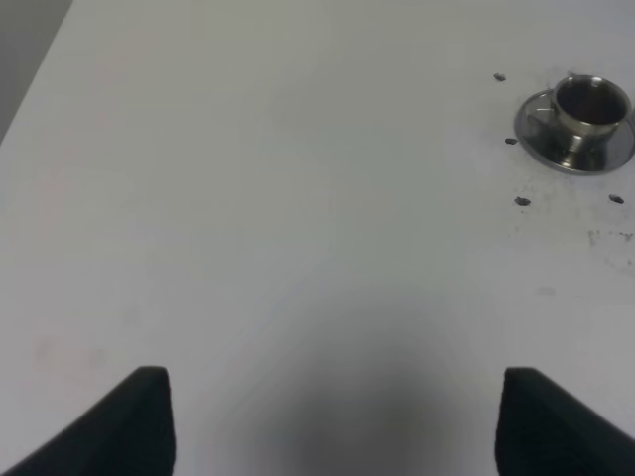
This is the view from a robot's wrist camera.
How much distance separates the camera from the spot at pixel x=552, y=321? I'd say 40.5 centimeters.
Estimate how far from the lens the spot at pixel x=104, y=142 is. The depth is 49.0 centimeters.
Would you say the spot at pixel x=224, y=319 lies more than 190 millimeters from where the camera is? Yes
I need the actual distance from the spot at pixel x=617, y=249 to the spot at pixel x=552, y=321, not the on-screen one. I'd say 8.3 centimeters.
